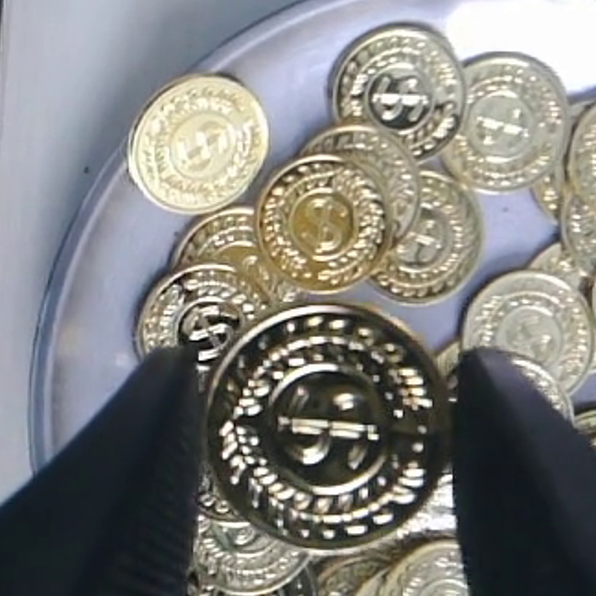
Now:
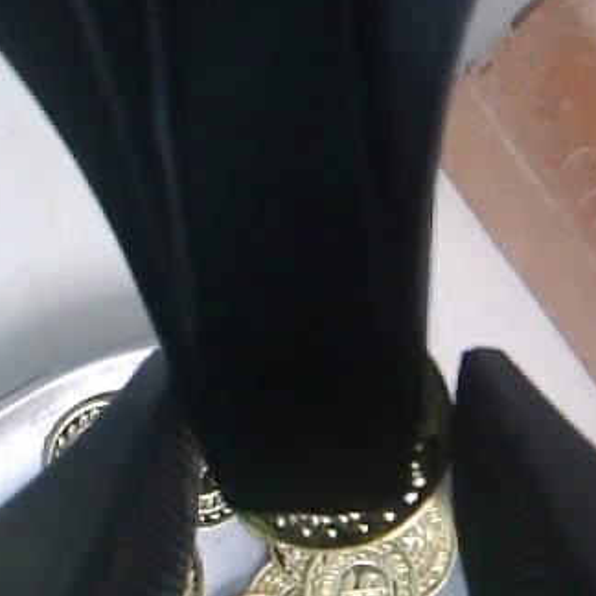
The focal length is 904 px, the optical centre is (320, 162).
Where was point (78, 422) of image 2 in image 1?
[372, 49]
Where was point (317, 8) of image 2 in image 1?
out of view
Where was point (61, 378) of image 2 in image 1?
out of view
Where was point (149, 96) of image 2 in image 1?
moved
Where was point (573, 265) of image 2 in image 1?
out of view
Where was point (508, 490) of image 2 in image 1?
on the gripper
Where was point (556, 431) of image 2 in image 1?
on the gripper
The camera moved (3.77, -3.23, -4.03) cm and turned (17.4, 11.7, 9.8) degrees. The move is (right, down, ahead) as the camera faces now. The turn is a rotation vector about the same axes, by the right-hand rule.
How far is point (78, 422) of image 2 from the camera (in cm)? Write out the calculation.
In image 1: (372, 49)
Lens distortion: small
Corrected for the turn = (372, 49) rotated by (-17.4, -11.7, -9.8) degrees = (189, 335)
Shift in x = 189 - 78 = 111 px
Pixels from centre = 189 - 320 = -131 px
Depth = (focal length * move right - pixels from centre * move ahead) / shift = (904 * 3.77 - (-131) * (-4.03)) / 111 = (3408.08 - 527.93) / 111 = 2880.15 / 111 = 25.9 cm
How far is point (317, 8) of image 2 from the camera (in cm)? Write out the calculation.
In image 1: out of view, so can't triangulate
Depth ≈ 7.5 cm
